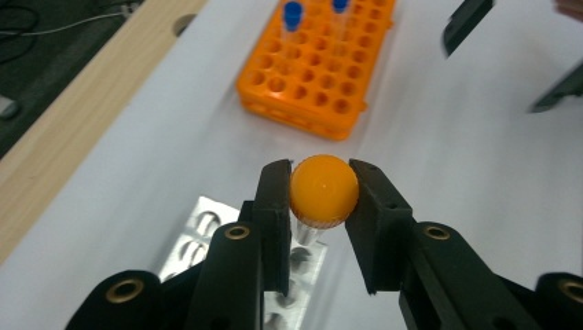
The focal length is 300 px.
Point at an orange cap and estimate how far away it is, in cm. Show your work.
Pixel: (325, 182)
Edges: (324, 156), (324, 227)
Size in the image = 227 - 156 = 71 px
True size ~ 2.0 cm
Depth = focal length * true size / size in the image = 300 * 2.0 / 71 = 8.5 cm
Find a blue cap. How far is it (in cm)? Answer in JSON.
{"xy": [290, 14], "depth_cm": 23.0}
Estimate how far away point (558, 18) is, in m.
0.41
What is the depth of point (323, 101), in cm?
29.8
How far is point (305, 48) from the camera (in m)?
0.32
